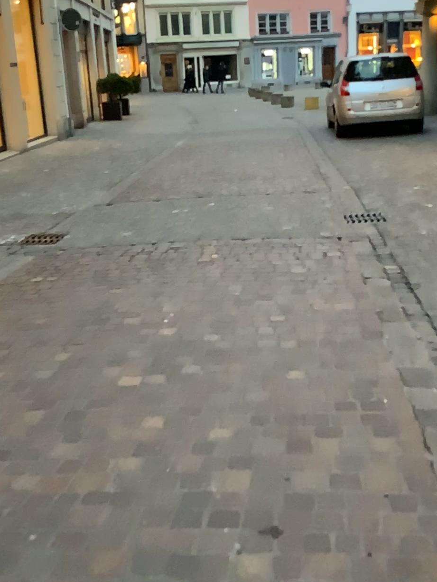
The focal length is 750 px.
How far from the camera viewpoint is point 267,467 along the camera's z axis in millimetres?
2569

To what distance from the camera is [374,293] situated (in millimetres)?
4422

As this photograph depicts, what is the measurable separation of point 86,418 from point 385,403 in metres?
1.19

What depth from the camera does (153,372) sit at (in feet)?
11.3

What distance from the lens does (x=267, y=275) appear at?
16.0ft

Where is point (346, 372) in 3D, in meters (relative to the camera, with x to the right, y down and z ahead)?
(0.56, 0.36, 3.33)

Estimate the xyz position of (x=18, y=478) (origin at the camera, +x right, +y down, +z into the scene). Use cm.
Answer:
(-67, 63, 259)

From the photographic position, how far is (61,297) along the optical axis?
4699 millimetres

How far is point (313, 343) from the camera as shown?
3693mm

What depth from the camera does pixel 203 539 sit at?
2.20 m

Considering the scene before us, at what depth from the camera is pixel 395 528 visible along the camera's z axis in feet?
7.20

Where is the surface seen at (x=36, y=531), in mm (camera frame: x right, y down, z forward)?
(-537, 710, 2281)

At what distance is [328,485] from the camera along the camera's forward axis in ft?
7.99
